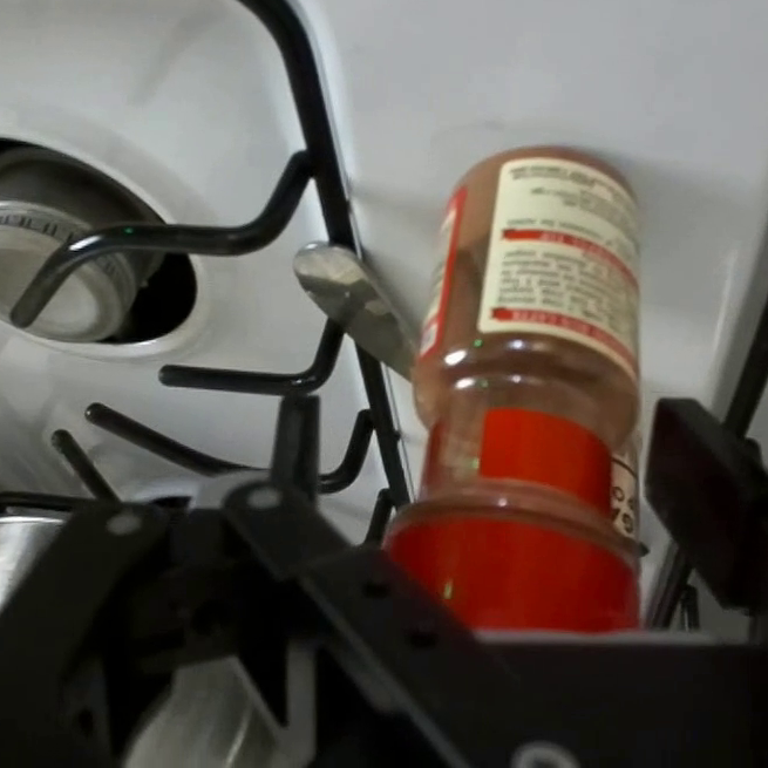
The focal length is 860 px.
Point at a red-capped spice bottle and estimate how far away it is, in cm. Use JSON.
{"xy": [508, 537], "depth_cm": 13.2}
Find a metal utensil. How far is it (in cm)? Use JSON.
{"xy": [341, 285], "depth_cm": 23.4}
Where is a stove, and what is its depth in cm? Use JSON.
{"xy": [278, 72], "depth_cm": 19.9}
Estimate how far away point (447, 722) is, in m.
0.07
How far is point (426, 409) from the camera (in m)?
0.17
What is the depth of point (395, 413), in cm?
29.3
